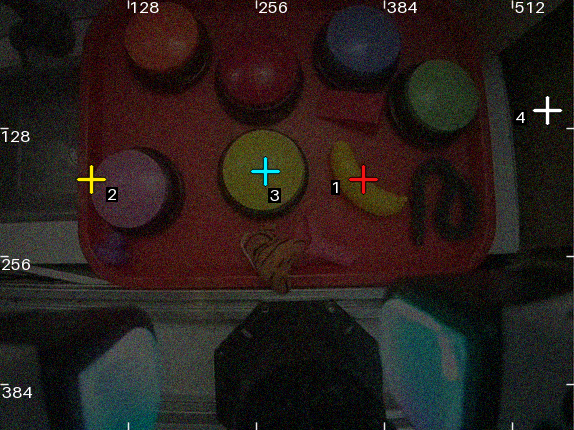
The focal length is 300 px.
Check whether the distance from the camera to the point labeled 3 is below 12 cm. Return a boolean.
False

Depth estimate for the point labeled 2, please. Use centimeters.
Approximately 27.8 cm

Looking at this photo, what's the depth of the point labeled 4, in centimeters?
Approximately 26.6 cm

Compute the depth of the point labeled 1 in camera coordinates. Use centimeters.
Approximately 26.9 cm

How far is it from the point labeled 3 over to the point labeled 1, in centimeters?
Approximately 9.1 cm

